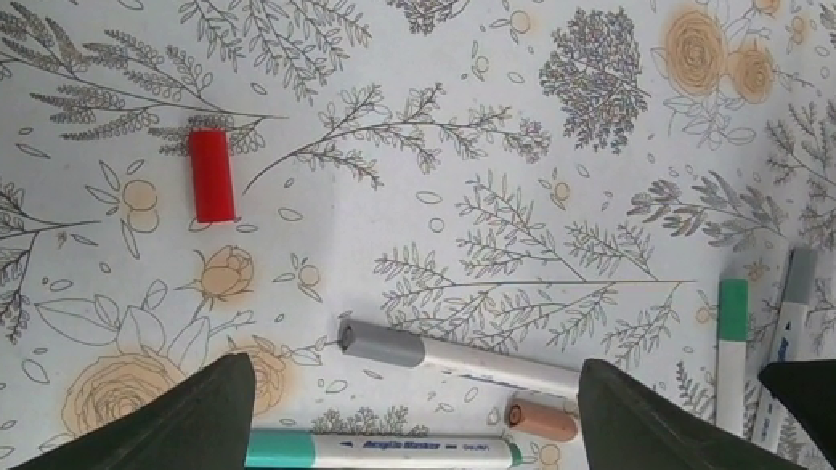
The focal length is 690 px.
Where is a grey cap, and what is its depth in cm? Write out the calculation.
Location: (382, 344)
Endpoints: (339, 335), (424, 353)
Size in pixels = √((424 - 339)² + (353 - 335)²) = 87 px
Real size ≈ 3.3 cm
Distance = focal length · real size / size in pixels = 690 · 3.3 / 87 = 26.2 cm
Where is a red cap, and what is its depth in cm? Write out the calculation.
Location: (212, 175)
Endpoints: (207, 130), (216, 221)
Size in pixels = √((216 - 207)² + (221 - 130)²) = 91 px
Real size ≈ 3.0 cm
Distance = focal length · real size / size in pixels = 690 · 3.0 / 91 = 22.7 cm
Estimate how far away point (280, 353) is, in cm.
25.2
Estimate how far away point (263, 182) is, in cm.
24.3
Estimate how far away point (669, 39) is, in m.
0.32
